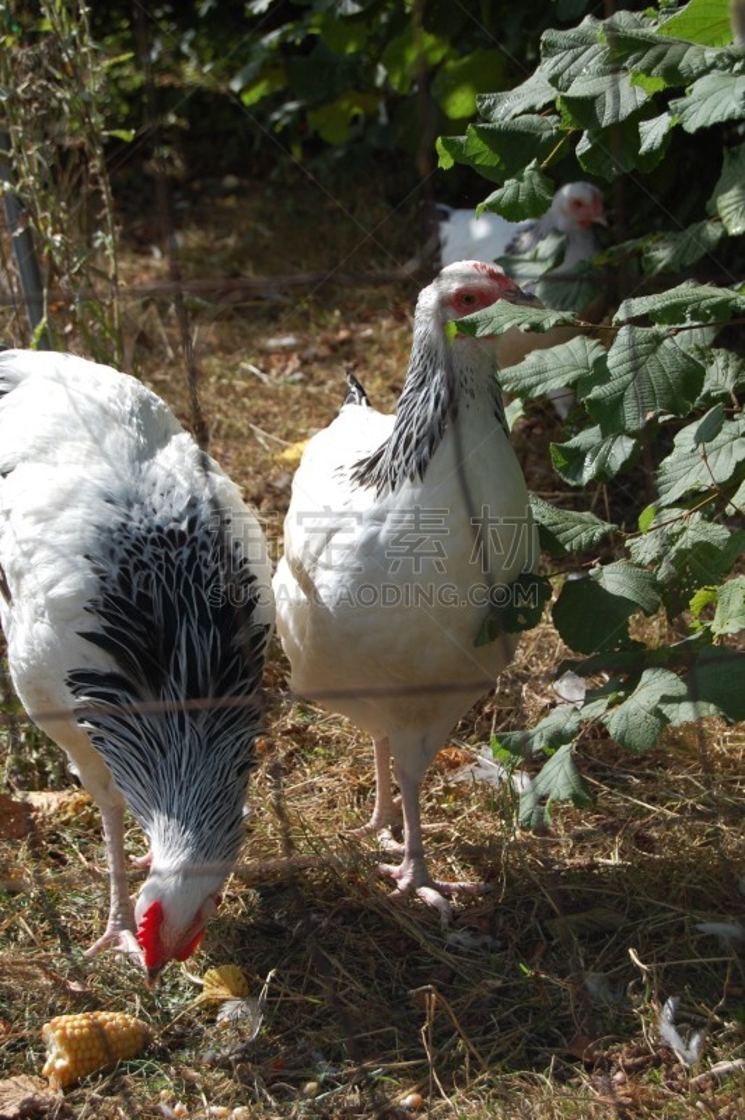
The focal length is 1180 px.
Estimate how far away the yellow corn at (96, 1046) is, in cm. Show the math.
Opposite edges: (42, 1075), (148, 1027)
True size ≈ 23.6 cm
Size in the image = √((148 − 42)² + (1075 − 1027)²) = 116 px
Depth = focal length × true size / size in the image = 1180 × 23.6 / 116 = 240.1 cm
